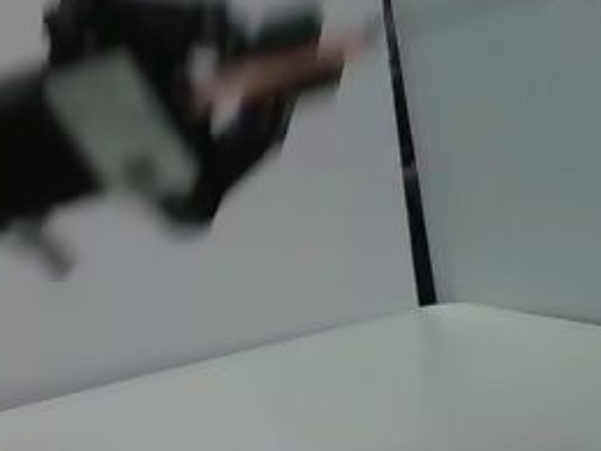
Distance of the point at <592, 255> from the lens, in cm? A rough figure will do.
about 87 cm

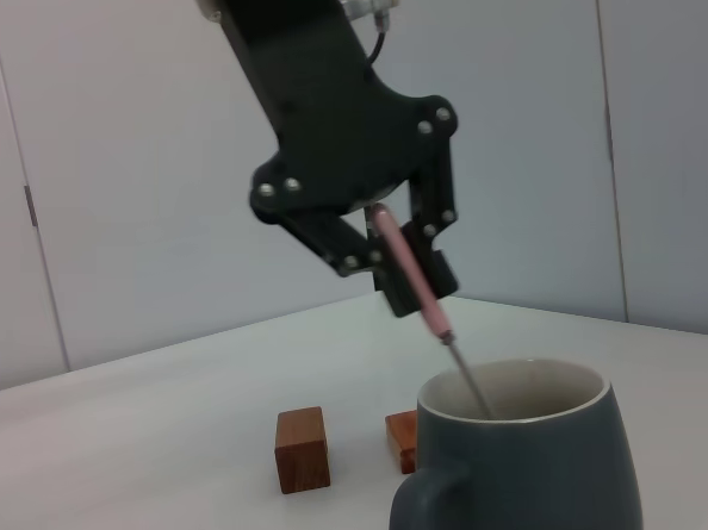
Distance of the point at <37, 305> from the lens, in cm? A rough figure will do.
about 82 cm

